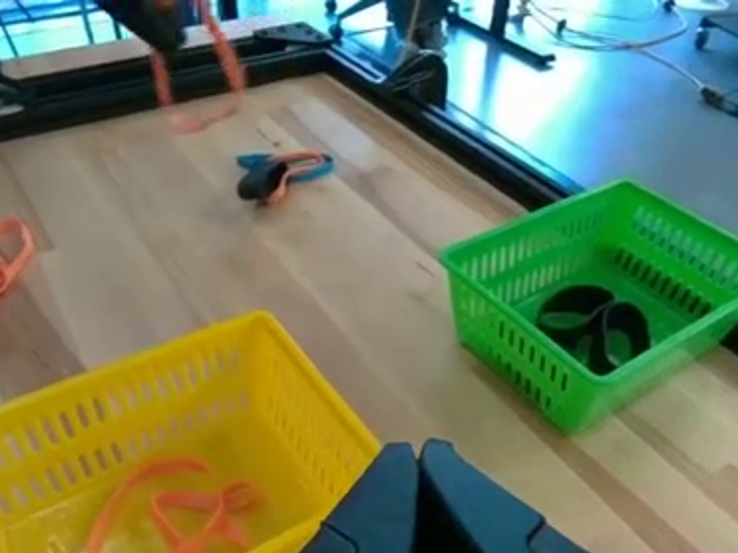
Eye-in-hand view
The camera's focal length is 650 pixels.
Forward gap along the gripper's pointing direction between gripper tips and the yellow basket at [221, 398] (centimeters)? 18.4 centimeters.
Relative to the hand, does the yellow basket at [221, 398] fall on the left or right? Left.
In the direction the gripper is pointing, how far off is the green basket at [615, 239] (centimeters)? 31.1 centimeters.
Relative to the gripper, is the green basket at [615, 239] on the left? No.
